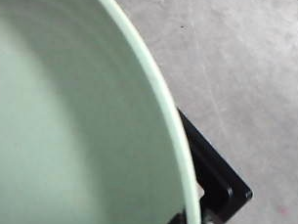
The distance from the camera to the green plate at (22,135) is 6.8in.
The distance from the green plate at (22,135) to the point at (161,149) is 2.4in.
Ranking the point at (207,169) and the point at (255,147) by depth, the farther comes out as the point at (255,147).
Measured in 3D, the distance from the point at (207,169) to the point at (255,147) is 7.2in.
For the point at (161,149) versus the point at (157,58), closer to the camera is the point at (161,149).
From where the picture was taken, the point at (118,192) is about 6.1in away.
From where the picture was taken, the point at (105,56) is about 5.8in away.
